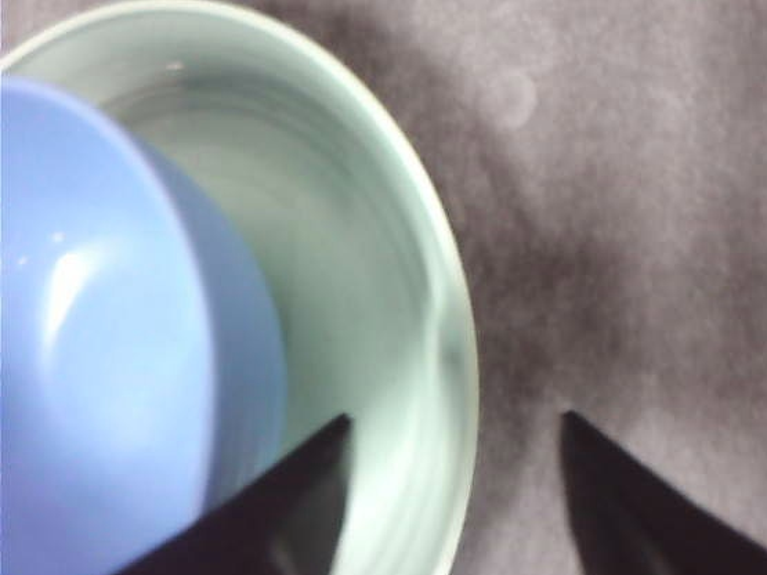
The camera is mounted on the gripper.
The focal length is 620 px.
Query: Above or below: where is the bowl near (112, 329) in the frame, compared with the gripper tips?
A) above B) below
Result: A
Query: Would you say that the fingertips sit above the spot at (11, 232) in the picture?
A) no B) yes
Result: A
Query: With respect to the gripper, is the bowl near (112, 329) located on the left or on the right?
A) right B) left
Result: B
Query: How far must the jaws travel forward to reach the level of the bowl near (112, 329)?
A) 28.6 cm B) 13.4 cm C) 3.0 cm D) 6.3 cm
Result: D
